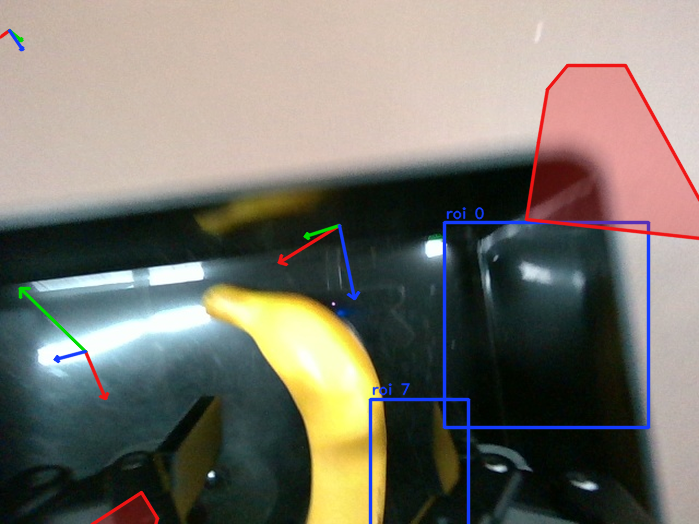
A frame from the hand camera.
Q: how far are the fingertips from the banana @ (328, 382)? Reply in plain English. The gap between the jaw tips and the banana @ (328, 382) is about 0.017m.
